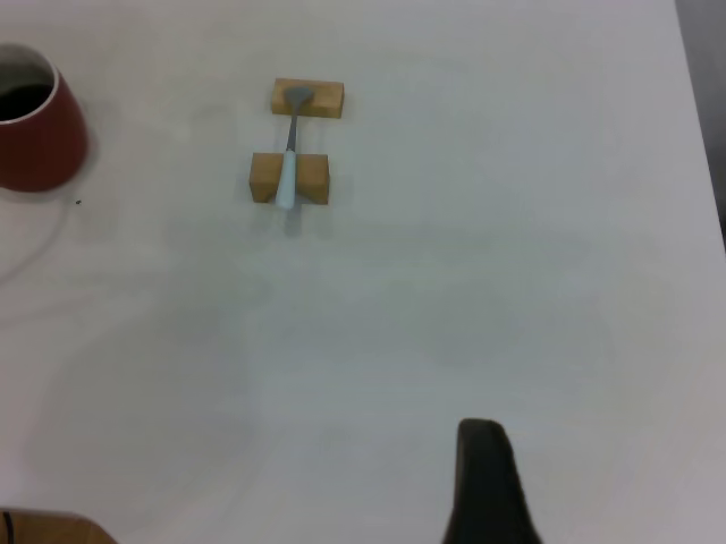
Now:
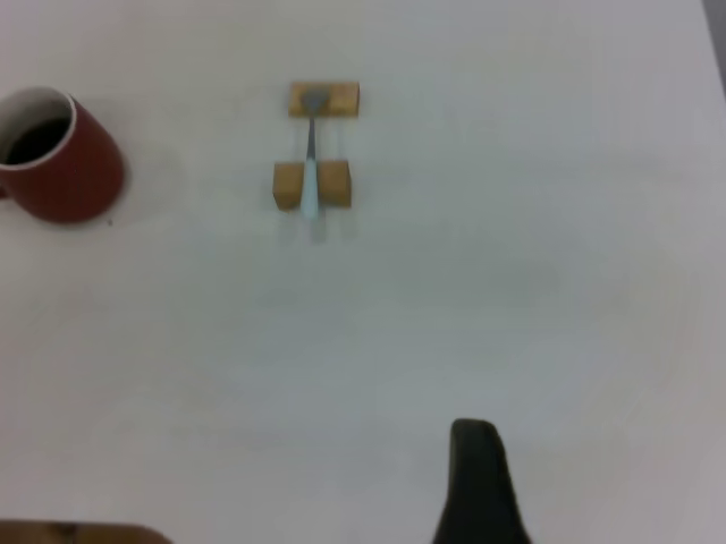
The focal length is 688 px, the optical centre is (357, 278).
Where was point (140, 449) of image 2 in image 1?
[83, 432]
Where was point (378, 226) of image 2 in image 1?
[354, 223]
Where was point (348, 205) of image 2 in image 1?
[325, 202]
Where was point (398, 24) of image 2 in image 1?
[387, 35]
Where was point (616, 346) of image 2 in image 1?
[588, 357]
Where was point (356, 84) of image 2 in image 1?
[341, 85]
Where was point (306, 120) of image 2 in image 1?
[288, 116]
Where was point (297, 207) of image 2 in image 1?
[273, 198]
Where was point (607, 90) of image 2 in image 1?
[587, 113]
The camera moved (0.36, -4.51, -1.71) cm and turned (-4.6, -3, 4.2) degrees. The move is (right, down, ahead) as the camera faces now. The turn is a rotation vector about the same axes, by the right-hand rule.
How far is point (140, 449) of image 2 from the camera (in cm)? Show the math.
In image 1: (83, 432)
Lens distortion: small
With the camera's turn undone = (83, 432) rotated by (4.6, 3, -4.2) degrees = (137, 390)
Parallax in y = 390 − 449 = -59 px
Pixels from centre = 390 − 278 = 112 px
Depth = (focal length × move down − pixels from centre × move ahead) ÷ parallax = (688 × (-4.51) − 112 × (-1.71)) ÷ (-59) = (-3102.88 − (-191.52)) ÷ (-59) = -2911.36 ÷ (-59) = 49.3 cm
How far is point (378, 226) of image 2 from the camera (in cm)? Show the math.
In image 1: (354, 223)
Lens distortion: small
With the camera's turn undone = (354, 223) rotated by (4.6, 3, -4.2) degrees = (384, 166)
Parallax in y = 166 − 226 = -60 px
Pixels from centre = 166 − 278 = -112 px
Depth = (focal length × move down − pixels from centre × move ahead) ÷ parallax = (688 × (-4.51) − (-112) × (-1.71)) ÷ (-60) = (-3102.88 − 191.52) ÷ (-60) = -3294.4 ÷ (-60) = 54.9 cm
